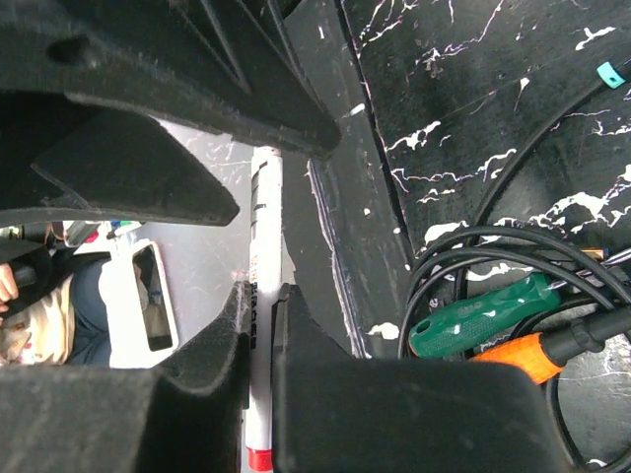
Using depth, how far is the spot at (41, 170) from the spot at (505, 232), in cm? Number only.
21.5

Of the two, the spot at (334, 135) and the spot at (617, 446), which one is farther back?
spot at (617, 446)

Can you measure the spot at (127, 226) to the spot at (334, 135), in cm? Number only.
61.7

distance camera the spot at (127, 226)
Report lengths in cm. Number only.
66.5

